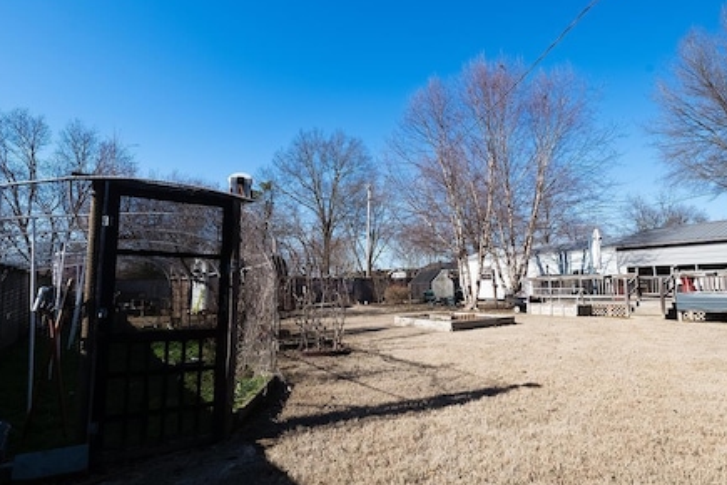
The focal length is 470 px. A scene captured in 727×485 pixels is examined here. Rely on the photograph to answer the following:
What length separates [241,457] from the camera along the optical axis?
11.9ft

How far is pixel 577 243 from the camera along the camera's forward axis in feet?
81.0

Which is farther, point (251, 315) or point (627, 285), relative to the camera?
point (627, 285)

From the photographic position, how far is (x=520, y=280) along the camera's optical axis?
827 inches

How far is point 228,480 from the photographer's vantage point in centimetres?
316

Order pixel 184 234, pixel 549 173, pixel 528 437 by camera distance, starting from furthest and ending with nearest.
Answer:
pixel 549 173
pixel 184 234
pixel 528 437

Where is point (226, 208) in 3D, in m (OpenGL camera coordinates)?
(-1.19, 0.29, -4.13)

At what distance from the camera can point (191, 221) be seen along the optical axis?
20.9 ft

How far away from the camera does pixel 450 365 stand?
290 inches

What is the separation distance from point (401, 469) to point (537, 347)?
21.9 feet

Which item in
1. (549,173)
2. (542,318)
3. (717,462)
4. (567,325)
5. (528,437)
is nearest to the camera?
(717,462)

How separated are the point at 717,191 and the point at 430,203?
14628 mm

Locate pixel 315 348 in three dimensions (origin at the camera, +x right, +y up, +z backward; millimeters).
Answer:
(-921, -2035, -8998)

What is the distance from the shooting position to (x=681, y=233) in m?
19.9

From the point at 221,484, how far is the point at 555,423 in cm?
294

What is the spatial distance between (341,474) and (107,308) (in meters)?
2.10

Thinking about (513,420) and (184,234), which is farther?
(184,234)

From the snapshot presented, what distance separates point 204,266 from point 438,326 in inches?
245

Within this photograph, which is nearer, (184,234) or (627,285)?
(184,234)

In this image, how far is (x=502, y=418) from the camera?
14.6 feet

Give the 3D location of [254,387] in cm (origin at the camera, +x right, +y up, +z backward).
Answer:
(-138, -185, -599)

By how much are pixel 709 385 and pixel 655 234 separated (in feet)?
59.4

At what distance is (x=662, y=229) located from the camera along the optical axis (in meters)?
21.9
